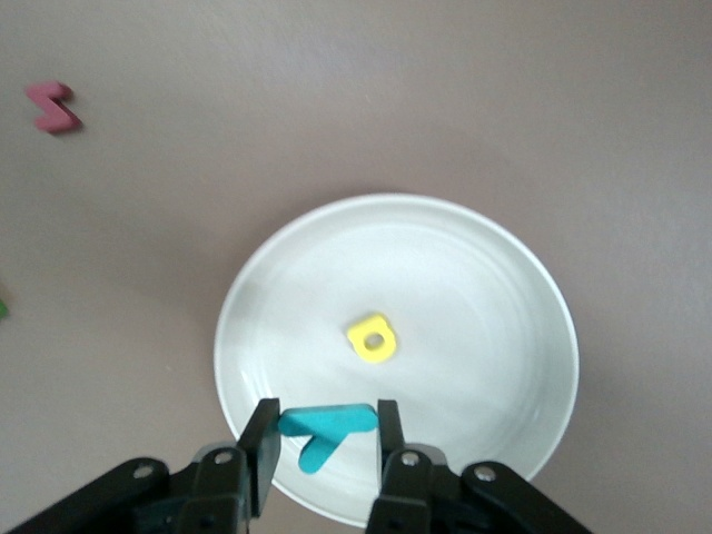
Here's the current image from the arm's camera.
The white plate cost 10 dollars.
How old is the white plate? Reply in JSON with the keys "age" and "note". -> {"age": null, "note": "The plate's age can't be told from the photo."}
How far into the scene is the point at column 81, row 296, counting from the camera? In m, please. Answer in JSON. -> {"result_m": 0.270}
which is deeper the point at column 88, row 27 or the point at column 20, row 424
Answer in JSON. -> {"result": "point at column 20, row 424"}
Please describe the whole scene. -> A black two-fingered gripper is holding a blue piece over a white plate that has a small yellow piece on it. The plate sits on a plain greyish-brown surface. A reddish-pink zigzag piece lies at the upper left, and a bit of something green shows at the left edge.
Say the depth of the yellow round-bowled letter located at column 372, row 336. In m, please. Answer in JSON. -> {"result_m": 0.252}
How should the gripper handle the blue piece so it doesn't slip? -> Keep a steady, gentle squeeze on the blue piece and move it slowly until it is resting on a surface.
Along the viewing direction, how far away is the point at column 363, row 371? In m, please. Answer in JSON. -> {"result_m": 0.258}
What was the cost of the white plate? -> The white plate cost 10 dollars.
